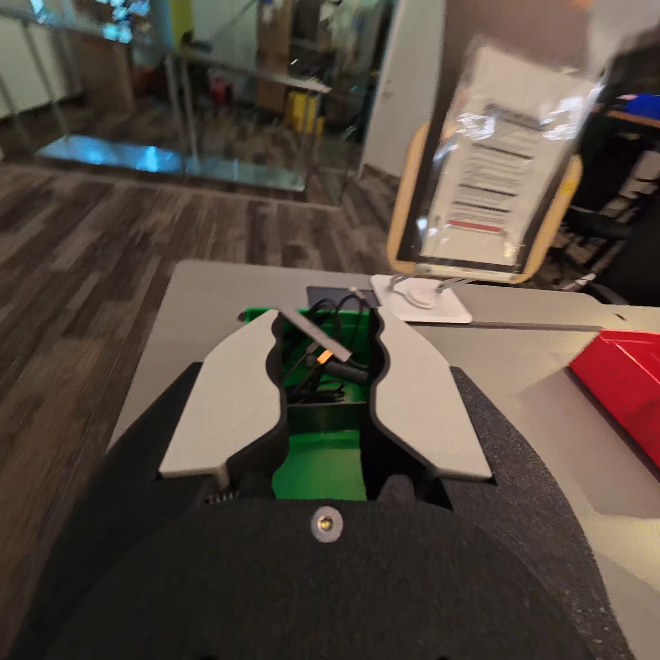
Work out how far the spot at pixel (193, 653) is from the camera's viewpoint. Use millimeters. Roughly 36 millimeters.
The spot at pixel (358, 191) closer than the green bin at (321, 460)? No.
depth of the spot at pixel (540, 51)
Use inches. Roughly 16.4 inches.
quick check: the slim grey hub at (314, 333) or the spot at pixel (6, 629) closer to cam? The slim grey hub at (314, 333).
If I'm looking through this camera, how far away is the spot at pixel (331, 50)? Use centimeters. Roughly 416.0 centimeters.
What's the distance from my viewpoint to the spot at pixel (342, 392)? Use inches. Roughly 15.9 inches.
